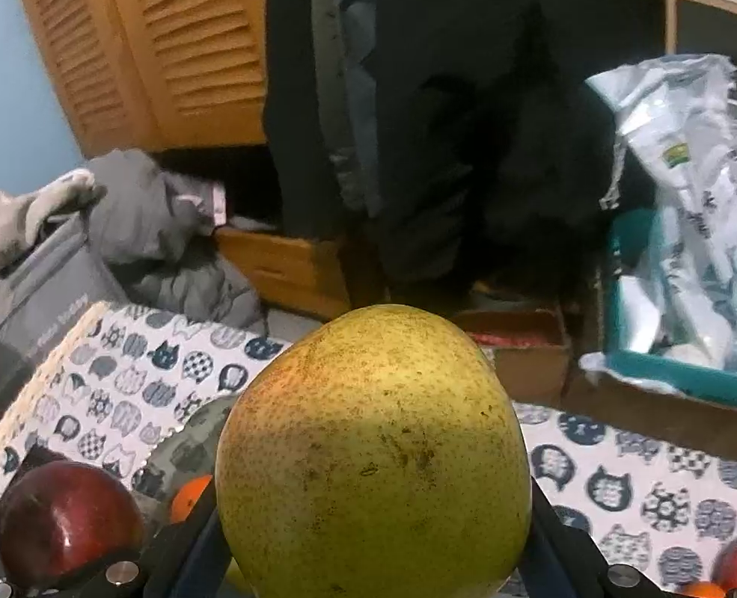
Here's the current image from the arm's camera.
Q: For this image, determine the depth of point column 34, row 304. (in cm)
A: 50.2
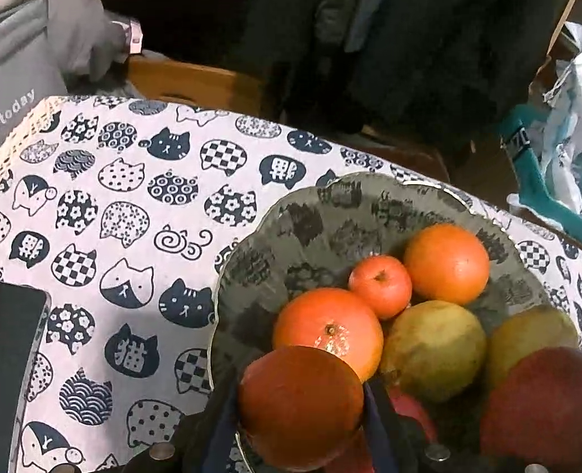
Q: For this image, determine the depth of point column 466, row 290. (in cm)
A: 21.1
